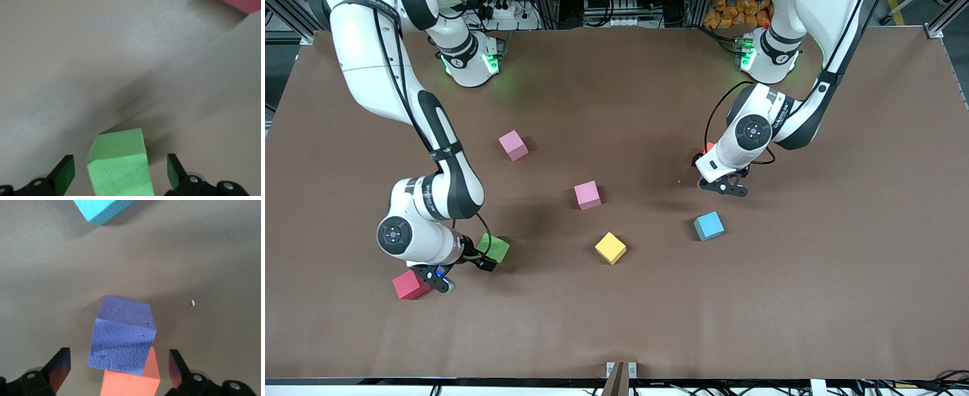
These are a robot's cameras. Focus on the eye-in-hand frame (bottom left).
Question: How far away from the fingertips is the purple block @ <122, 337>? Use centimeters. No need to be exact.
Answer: 2 cm.

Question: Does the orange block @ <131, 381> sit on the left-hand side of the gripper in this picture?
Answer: No.

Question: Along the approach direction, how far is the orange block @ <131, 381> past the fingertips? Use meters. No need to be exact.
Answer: 0.02 m.

